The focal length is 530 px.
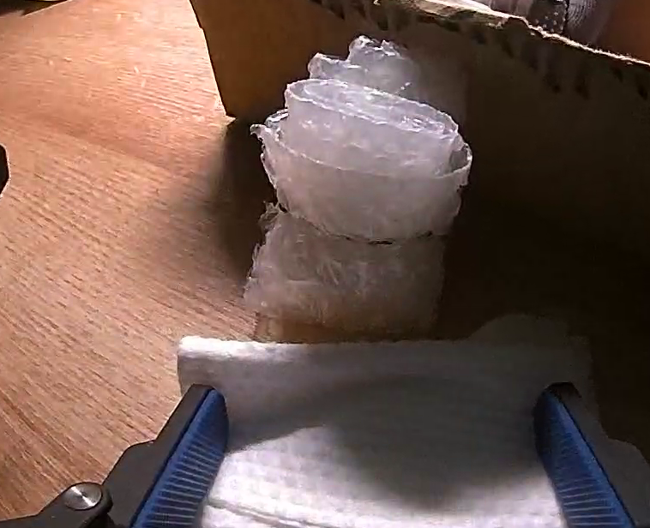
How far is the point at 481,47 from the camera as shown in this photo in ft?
0.350

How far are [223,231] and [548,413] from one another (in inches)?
4.33

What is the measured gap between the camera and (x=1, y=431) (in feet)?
0.419

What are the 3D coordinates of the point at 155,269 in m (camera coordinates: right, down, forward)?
(-0.053, 0.002, 0.158)

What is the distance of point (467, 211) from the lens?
159 mm

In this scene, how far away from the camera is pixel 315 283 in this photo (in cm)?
12.0

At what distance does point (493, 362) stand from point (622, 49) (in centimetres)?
16.4

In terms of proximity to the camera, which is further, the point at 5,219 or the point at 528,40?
the point at 5,219

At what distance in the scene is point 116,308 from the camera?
0.151 metres

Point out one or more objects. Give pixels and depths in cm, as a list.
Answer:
- cardboard box (646, 203): 11.4 cm

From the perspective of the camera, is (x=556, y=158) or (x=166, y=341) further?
(x=166, y=341)

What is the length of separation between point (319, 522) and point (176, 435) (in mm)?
34

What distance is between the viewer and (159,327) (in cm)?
14.5

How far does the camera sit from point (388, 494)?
0.338ft

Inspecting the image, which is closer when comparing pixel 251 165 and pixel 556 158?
pixel 556 158

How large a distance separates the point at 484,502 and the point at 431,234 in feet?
0.192

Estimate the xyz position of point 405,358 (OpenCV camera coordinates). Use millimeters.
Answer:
(18, 22, 118)

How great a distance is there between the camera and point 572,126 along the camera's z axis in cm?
11.0
